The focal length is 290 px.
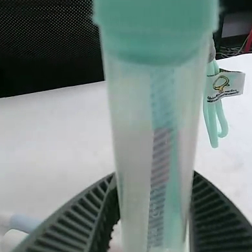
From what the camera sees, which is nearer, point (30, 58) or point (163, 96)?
point (163, 96)

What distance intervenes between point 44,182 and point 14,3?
35.1cm

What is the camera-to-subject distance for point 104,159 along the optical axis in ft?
1.085

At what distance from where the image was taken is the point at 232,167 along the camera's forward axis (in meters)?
0.307

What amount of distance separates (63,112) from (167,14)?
350mm

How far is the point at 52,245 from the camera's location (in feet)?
0.283

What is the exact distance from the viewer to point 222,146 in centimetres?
33.5

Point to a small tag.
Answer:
(225,87)

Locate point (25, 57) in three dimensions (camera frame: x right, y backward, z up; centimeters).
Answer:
(-20.1, -59.6, 13.8)

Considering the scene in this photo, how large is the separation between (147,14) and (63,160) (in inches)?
10.75

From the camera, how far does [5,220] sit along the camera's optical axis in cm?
27.5

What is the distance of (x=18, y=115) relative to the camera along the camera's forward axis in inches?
16.66

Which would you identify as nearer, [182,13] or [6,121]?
[182,13]

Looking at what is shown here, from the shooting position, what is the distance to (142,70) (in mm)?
91

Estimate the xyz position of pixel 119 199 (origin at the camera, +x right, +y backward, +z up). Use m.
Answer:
(-0.002, -0.119, -0.030)

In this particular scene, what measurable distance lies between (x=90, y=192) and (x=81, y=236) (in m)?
0.024

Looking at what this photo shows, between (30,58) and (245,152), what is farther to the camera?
(30,58)

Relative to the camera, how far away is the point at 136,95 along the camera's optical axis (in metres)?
0.095
